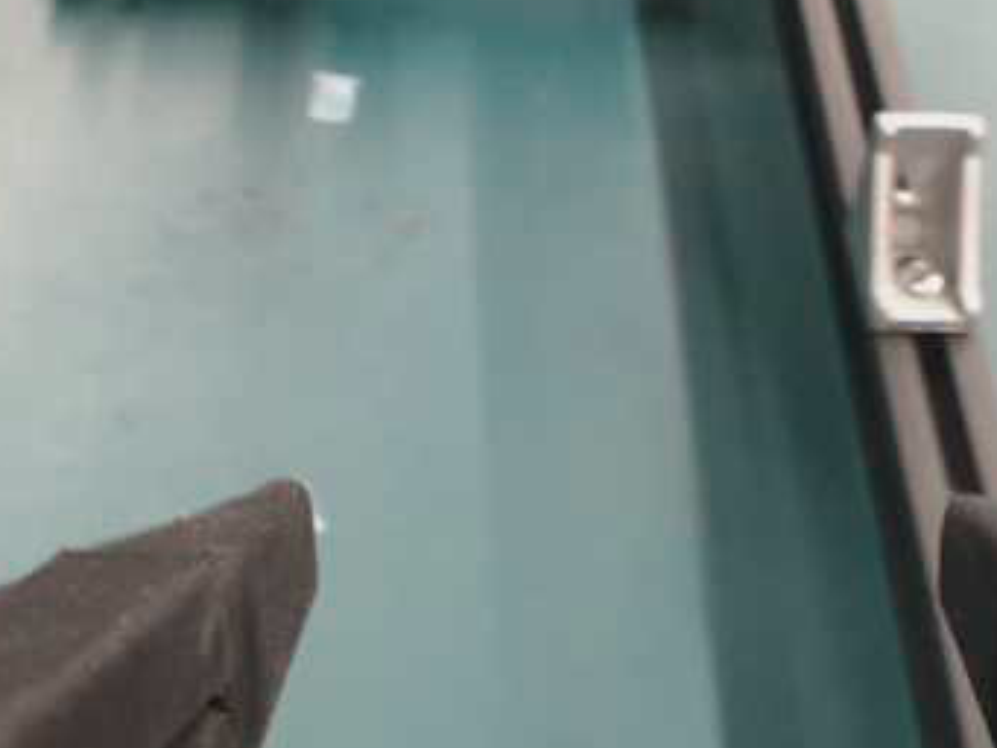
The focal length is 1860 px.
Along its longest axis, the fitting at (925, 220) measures 3.9 centimetres.
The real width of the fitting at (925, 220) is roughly 2.1 centimetres.
